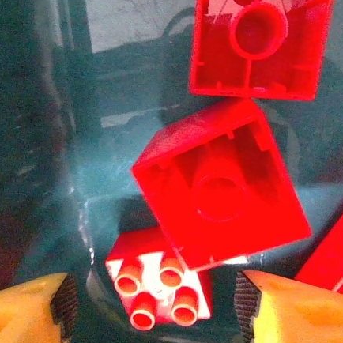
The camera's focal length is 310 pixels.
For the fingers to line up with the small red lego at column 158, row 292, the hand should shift 0.1 centimeters right.
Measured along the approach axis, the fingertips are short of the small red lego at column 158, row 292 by 1.3 centimeters.
